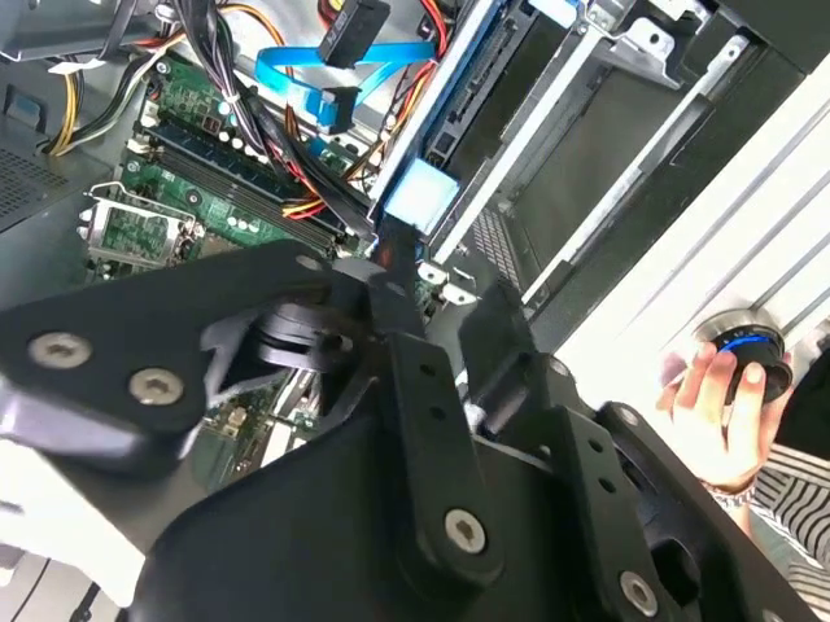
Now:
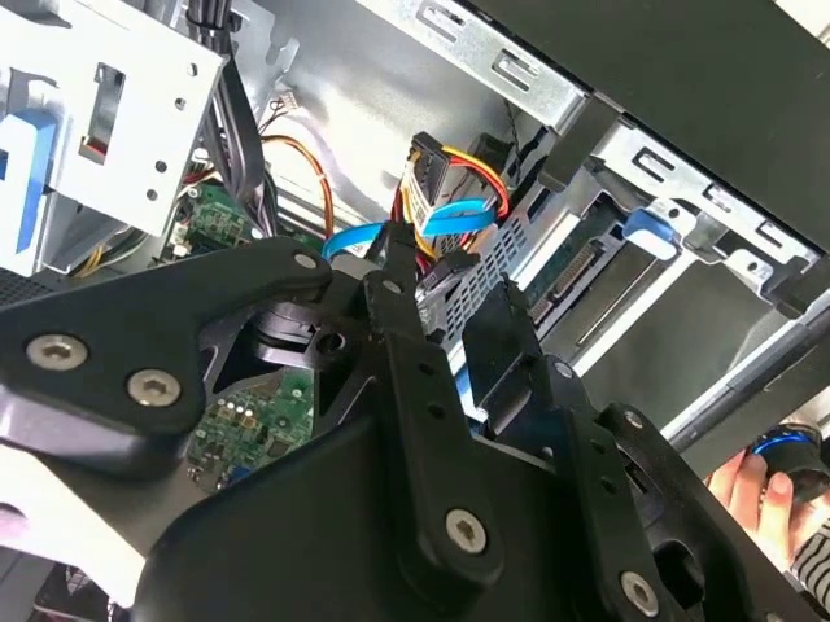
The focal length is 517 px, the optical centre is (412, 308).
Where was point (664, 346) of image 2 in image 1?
[601, 184]
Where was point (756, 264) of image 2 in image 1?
[658, 36]
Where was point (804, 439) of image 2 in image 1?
[768, 341]
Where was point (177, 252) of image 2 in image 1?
[145, 123]
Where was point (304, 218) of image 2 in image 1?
[269, 99]
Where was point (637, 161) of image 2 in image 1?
out of view
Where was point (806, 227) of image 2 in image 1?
out of view
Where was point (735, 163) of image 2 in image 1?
out of view
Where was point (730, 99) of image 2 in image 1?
out of view
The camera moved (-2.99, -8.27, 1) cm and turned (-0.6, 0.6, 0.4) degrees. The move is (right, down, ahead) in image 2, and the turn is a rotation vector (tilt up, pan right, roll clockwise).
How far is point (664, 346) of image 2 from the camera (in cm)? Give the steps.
In image 1: (601, 184)
Lens distortion: small
Without the rotation = (601, 184) rotated by (0.6, -0.6, -0.4) degrees = (594, 177)
Shift in y = 177 - 346 = -169 px
Pixels from centre = 177 - 308 = -131 px
Depth = (focal length * move down - pixels from centre * move ahead) / shift = (517 * (-8.27) - (-131) * 1) / (-169) = (-4275.59 - (-131)) / (-169) = -4144.59 / (-169) = 24.5 cm
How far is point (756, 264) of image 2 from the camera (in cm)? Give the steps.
In image 1: (658, 36)
Lens distortion: small
Without the rotation = (658, 36) rotated by (0.6, -0.6, -0.4) degrees = (651, 29)
Shift in y = 29 - 264 = -235 px
Pixels from centre = 29 - 308 = -279 px
Depth = (focal length * move down - pixels from centre * move ahead) / shift = (517 * (-8.27) - (-279) * 1) / (-235) = (-4275.59 - (-279)) / (-235) = -3996.59 / (-235) = 17.0 cm
